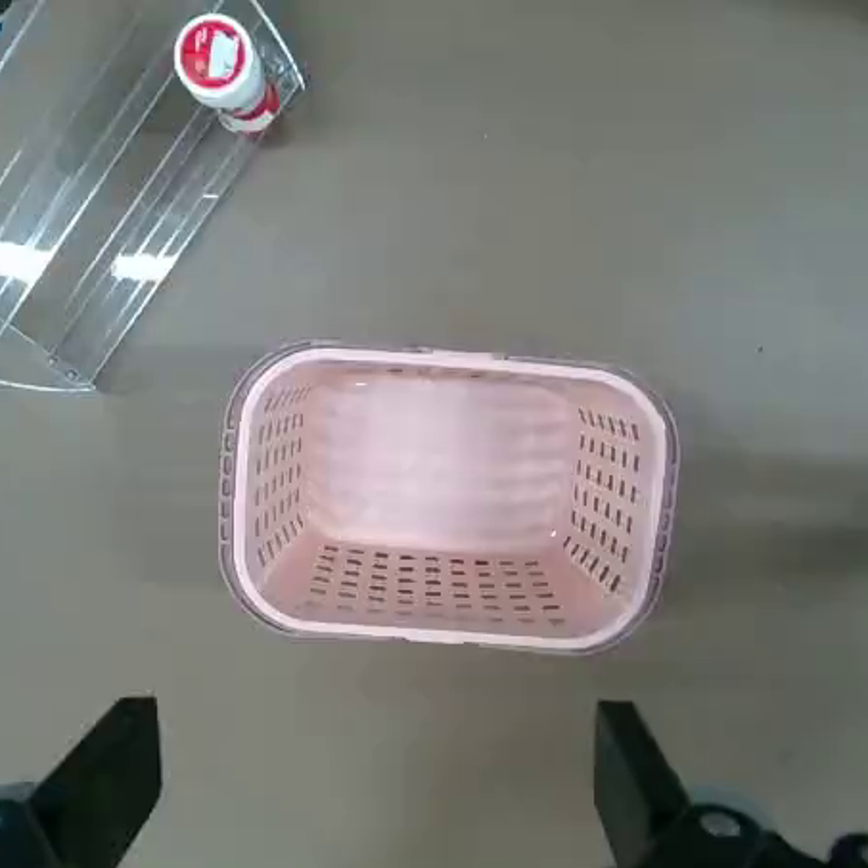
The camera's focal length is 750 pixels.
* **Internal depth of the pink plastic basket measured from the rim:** 0.171 metres
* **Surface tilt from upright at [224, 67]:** 86°
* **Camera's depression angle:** 83°
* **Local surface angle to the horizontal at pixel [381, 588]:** 85°
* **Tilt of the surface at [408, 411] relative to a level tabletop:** 2°
